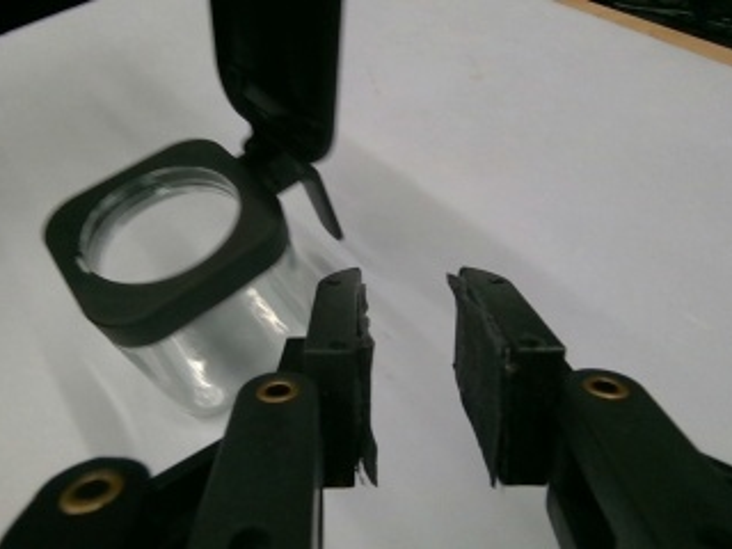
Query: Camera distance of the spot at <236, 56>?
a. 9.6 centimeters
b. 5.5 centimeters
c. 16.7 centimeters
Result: c
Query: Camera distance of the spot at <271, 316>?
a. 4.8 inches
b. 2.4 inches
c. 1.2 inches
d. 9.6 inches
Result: d
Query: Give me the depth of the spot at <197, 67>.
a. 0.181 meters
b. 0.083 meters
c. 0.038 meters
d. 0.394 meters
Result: d
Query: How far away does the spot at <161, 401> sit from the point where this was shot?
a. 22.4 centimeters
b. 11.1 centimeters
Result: a
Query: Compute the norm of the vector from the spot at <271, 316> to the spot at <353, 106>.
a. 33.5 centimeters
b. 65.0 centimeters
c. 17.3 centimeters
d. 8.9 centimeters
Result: c
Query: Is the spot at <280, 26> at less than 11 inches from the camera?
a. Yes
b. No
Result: a
